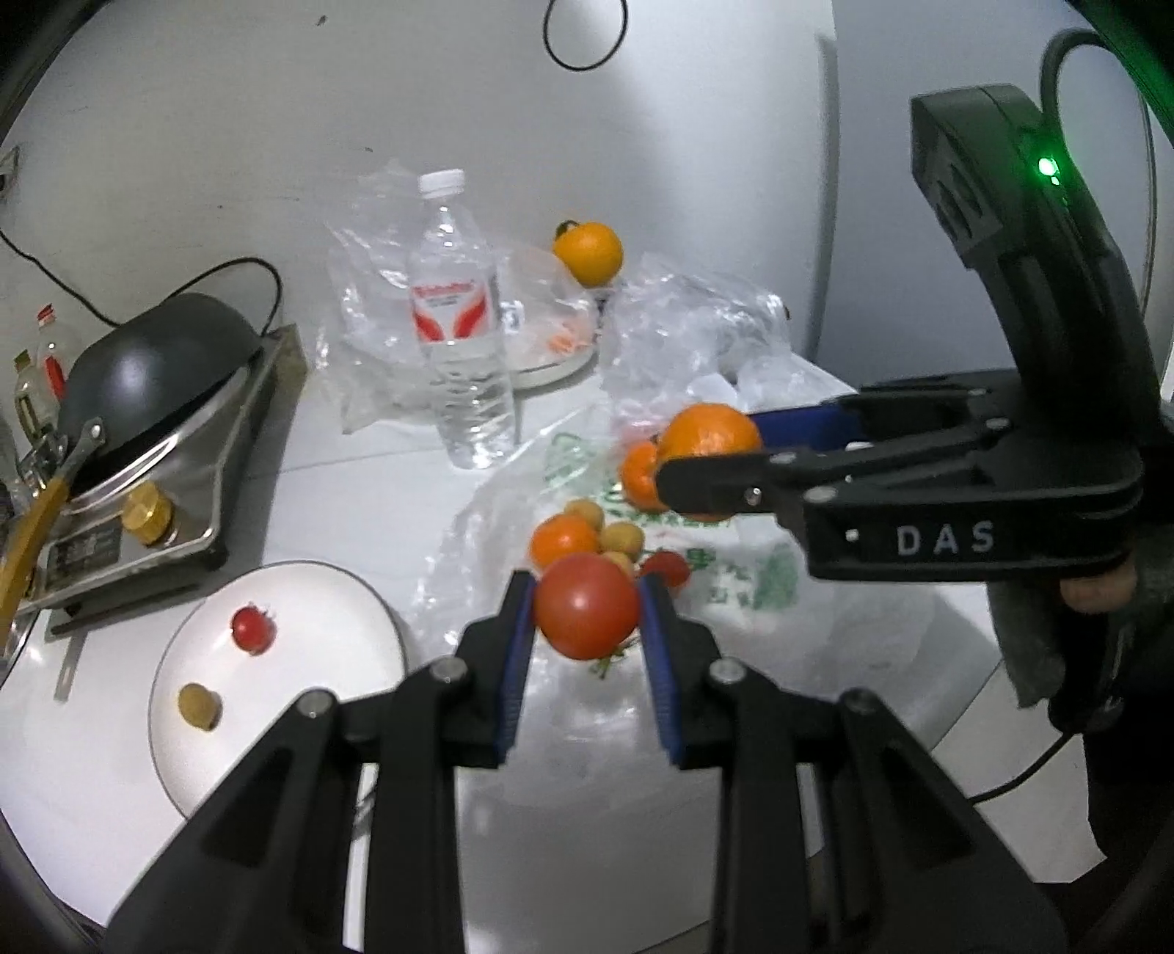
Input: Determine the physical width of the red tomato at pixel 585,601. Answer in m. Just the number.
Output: 0.026
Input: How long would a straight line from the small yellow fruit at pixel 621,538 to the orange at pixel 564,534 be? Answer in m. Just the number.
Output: 0.035
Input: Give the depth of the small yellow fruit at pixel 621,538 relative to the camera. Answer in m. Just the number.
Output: 0.260
